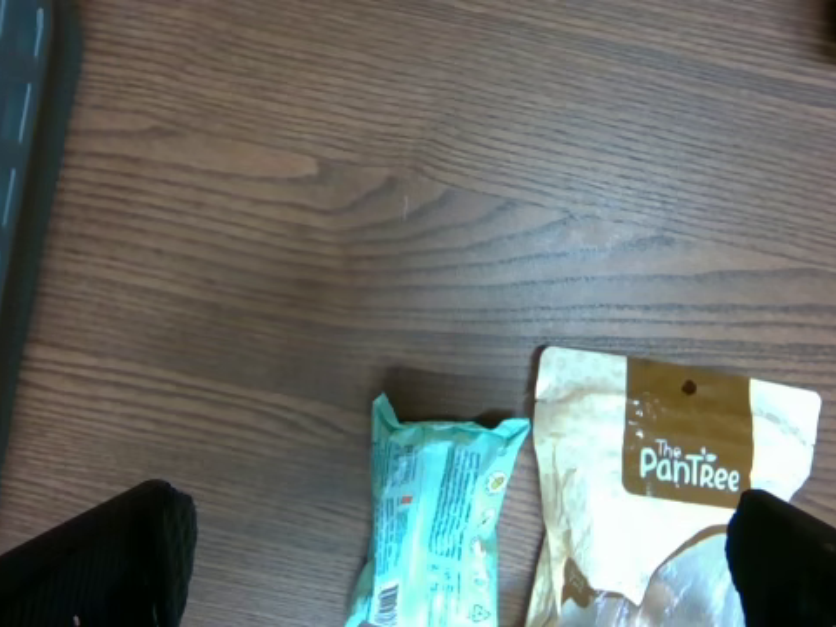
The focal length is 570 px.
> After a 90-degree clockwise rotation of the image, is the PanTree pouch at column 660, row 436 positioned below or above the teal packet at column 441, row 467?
Below
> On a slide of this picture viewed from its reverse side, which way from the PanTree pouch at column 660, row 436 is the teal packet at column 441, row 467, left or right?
Right
